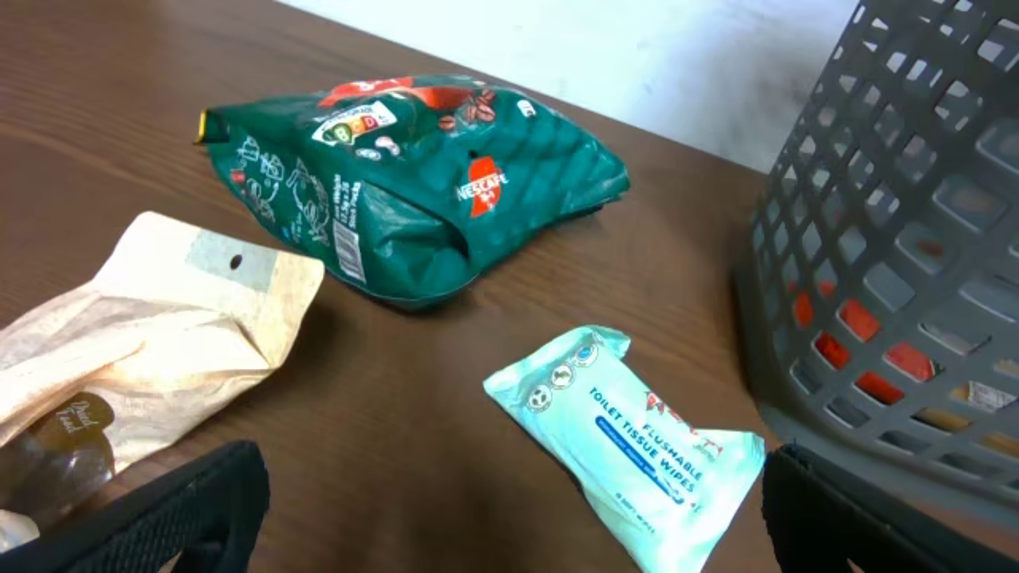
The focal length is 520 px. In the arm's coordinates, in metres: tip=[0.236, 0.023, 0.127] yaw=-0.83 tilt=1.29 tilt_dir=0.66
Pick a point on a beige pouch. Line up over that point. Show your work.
Beige pouch: pixel (139, 350)
Going straight down, the gripper lands: below the image
Gap right in the image: about -0.119 m
Gap up in the image: about 0.078 m
Image right, in the arm's axes = (cos(yaw), sin(yaw)) = (cos(-0.83), sin(-0.83)) = (0.675, -0.738)
Image up, in the arm's axes = (-sin(yaw), cos(yaw)) = (0.738, 0.675)
Move = gap right * image right + gap up * image up = -0.119 * (0.675, -0.738) + 0.078 * (0.738, 0.675) = (-0.023, 0.140) m
Goal = tip + move = (0.236, 0.023) + (-0.023, 0.140) = (0.213, 0.163) m
Length of the move = sqrt((-0.023)^2 + 0.140^2) = 0.142 m
Already lined up (within 0.02 m)? 0.142 >= 0.02, so no
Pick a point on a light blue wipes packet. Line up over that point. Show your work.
Light blue wipes packet: pixel (666, 475)
Going straight down, the gripper lands: below the image
Gap right in the image: about 0.095 m
Gap up in the image: about 0.061 m
Image right, in the arm's axes = (cos(yaw), sin(yaw)) = (cos(-0.83), sin(-0.83)) = (0.675, -0.738)
Image up, in the arm's axes = (-sin(yaw), cos(yaw)) = (0.738, 0.675)
Move = gap right * image right + gap up * image up = 0.095 * (0.675, -0.738) + 0.061 * (0.738, 0.675) = (0.109, -0.029) m
Goal = tip + move = (0.236, 0.023) + (0.109, -0.029) = (0.345, -0.006) m
Length of the move = sqrt(0.109^2 + (-0.029)^2) = 0.113 m
Already lined up (within 0.02 m)? 0.113 >= 0.02, so no
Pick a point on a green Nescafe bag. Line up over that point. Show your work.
Green Nescafe bag: pixel (405, 174)
Going straight down, the gripper lands: below the image
Gap right in the image: about -0.041 m
Gap up in the image: about 0.197 m
Image right, in the arm's axes = (cos(yaw), sin(yaw)) = (cos(-0.83), sin(-0.83)) = (0.675, -0.738)
Image up, in the arm's axes = (-sin(yaw), cos(yaw)) = (0.738, 0.675)
Move = gap right * image right + gap up * image up = -0.041 * (0.675, -0.738) + 0.197 * (0.738, 0.675) = (0.118, 0.163) m
Goal = tip + move = (0.236, 0.023) + (0.118, 0.163) = (0.354, 0.186) m
Length of the move = sqrt(0.118^2 + 0.163^2) = 0.201 m
Already lined up (within 0.02 m)? 0.201 >= 0.02, so no
